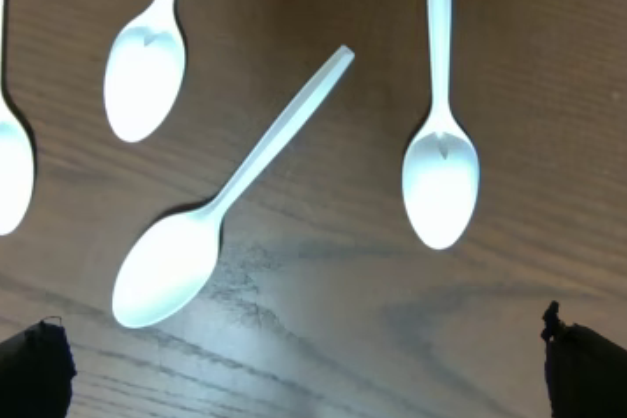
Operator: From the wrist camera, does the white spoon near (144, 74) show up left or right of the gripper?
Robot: left
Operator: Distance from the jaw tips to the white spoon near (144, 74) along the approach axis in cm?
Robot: 19.2 cm
